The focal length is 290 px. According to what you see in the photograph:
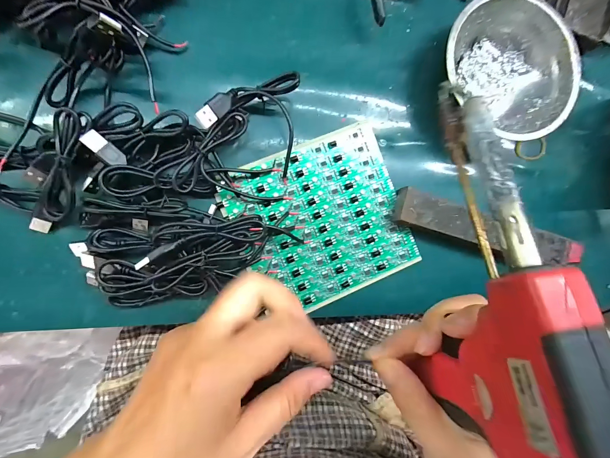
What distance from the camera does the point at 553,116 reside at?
0.847 feet

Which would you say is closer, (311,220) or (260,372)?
(260,372)

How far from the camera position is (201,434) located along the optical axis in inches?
5.04

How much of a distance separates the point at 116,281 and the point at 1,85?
183 mm

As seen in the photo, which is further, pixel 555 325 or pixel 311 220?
pixel 311 220

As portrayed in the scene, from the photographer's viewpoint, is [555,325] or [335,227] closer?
[555,325]

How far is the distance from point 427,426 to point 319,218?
0.543 ft

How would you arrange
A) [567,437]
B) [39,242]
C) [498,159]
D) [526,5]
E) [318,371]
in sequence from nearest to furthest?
[567,437], [498,159], [318,371], [39,242], [526,5]

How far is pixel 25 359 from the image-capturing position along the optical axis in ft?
1.524

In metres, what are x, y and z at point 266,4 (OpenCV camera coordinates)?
(-0.035, -0.201, 0.256)

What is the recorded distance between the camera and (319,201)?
259mm

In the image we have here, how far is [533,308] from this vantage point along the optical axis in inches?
4.23

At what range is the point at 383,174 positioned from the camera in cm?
26.9

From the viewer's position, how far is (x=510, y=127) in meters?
0.274

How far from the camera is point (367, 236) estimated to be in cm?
26.7

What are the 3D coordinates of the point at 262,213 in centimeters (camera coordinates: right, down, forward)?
(-3.8, -1.4, 25.3)

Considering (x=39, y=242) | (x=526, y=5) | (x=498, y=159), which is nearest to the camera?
(x=498, y=159)

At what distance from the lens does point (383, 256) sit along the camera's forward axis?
0.883 ft

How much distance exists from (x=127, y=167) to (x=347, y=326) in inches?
10.50

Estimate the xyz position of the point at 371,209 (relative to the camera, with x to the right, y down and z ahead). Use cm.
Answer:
(6.2, -1.8, 26.7)

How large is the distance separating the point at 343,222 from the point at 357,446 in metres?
0.216

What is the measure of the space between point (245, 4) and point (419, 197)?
23.1cm

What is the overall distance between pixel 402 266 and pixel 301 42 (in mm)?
226
